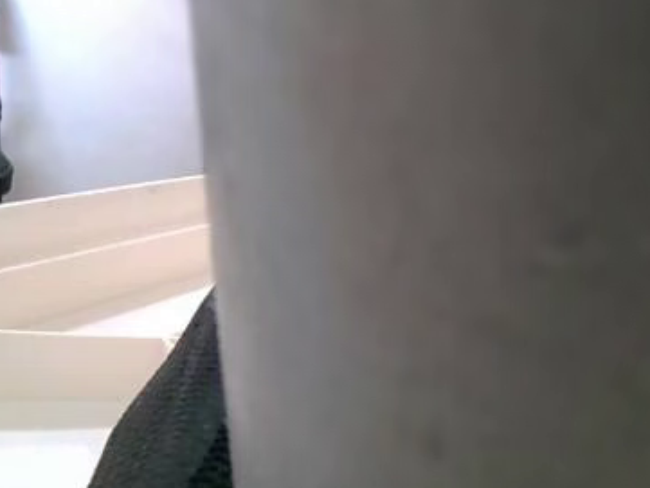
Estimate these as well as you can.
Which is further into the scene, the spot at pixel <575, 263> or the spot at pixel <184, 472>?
the spot at pixel <184, 472>
